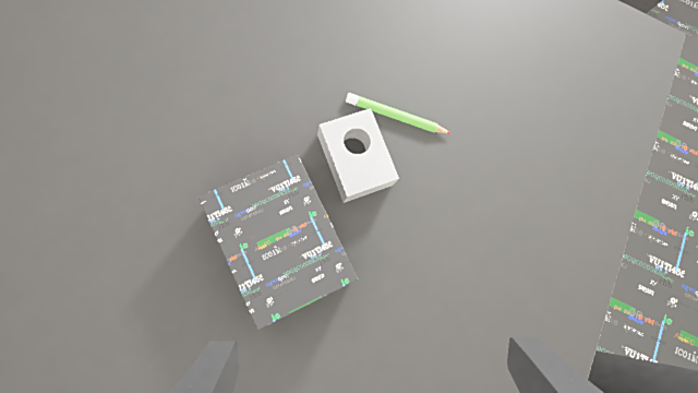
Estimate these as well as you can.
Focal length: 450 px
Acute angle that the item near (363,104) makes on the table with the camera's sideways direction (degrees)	17
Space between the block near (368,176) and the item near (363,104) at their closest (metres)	0.010
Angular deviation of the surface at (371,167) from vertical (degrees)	90
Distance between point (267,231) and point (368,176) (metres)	0.110
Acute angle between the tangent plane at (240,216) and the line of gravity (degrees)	90
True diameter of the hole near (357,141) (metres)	0.027
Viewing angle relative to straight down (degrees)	14
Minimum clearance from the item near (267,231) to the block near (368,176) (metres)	0.027
